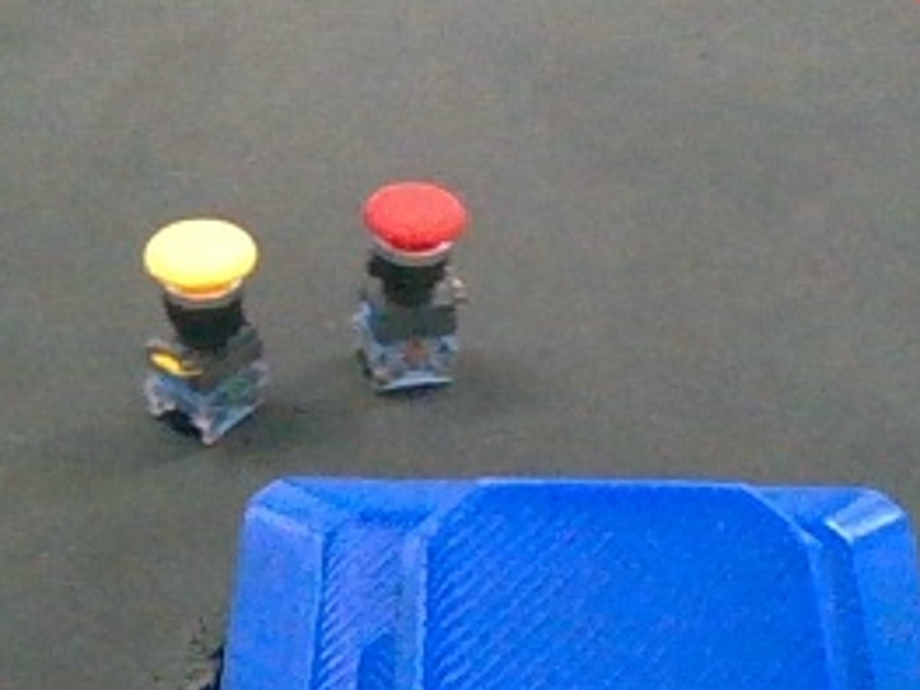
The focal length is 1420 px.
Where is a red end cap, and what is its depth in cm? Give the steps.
Position in the image: (418, 218)
Endpoints: (365, 218), (466, 218)
Apparent size = 466 - 365 = 101 px
Real size ≈ 3.8 cm
Depth = focal length · real size / apparent size = 1420 · 3.8 / 101 = 53.4 cm
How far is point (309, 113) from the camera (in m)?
0.772
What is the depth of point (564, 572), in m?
0.081
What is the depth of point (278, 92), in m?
0.790
